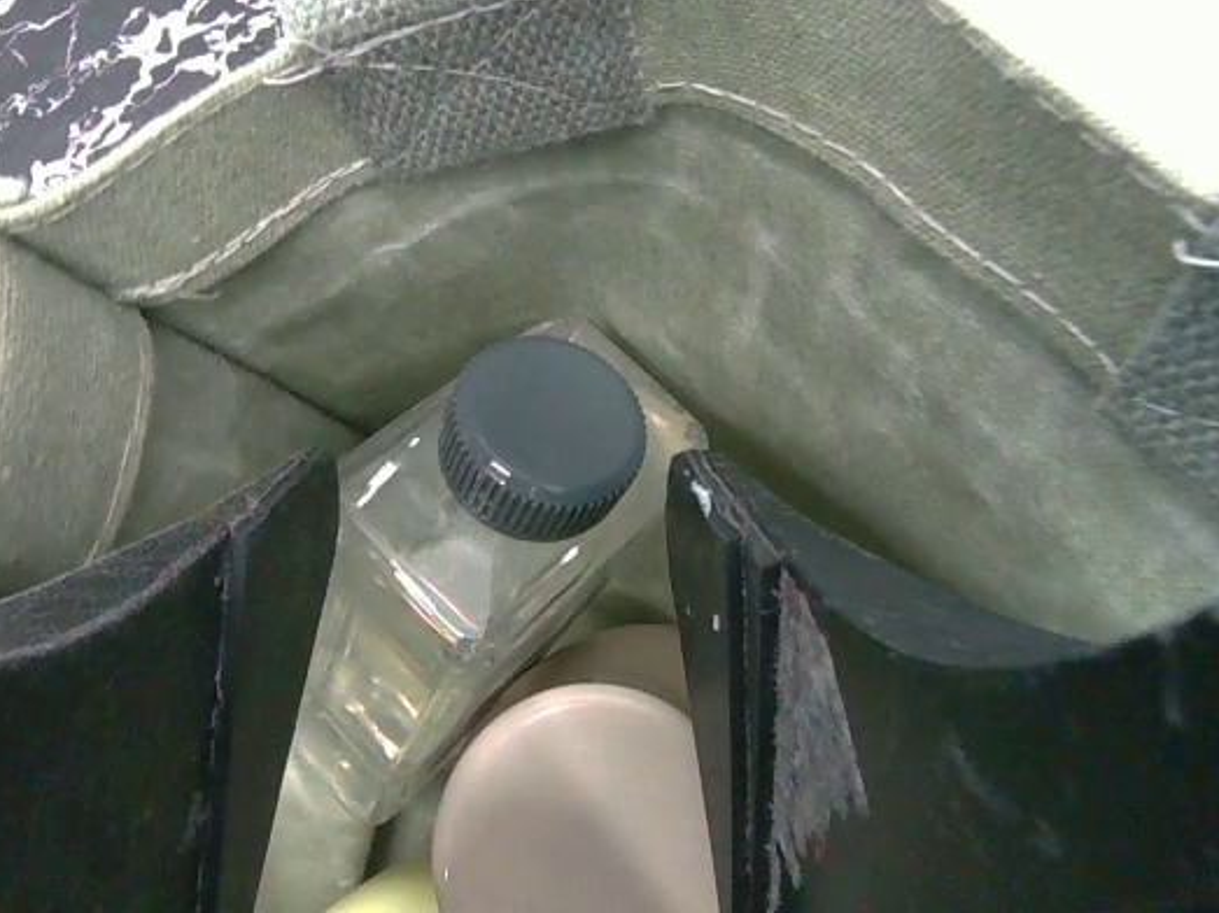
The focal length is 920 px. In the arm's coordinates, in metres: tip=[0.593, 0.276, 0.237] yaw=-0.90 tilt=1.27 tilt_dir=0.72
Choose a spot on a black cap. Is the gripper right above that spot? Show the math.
Black cap: at (541, 429)
Going straight down, the gripper lands at: (504, 469)
Gap right in the image ≈ 0.005 m
Gap up in the image ≈ 0.008 m
Image right, in the arm's axes = (cos(yaw), sin(yaw)) = (cos(-0.90), sin(-0.90)) = (0.622, -0.783)
Image up, in the arm's axes = (-sin(yaw), cos(yaw)) = (0.783, 0.622)
Move = gap right · image right + gap up · image up = 0.005 · (0.622, -0.783) + 0.008 · (0.783, 0.622) = (0.009, 0.001) m
New position = tip + move = (0.593, 0.276) + (0.009, 0.001) = (0.602, 0.277) m
Length of the move = √(0.009² + 0.001²) = 0.009 m
Lined up (within 0.02 m)? 0.009 < 0.02, so yes
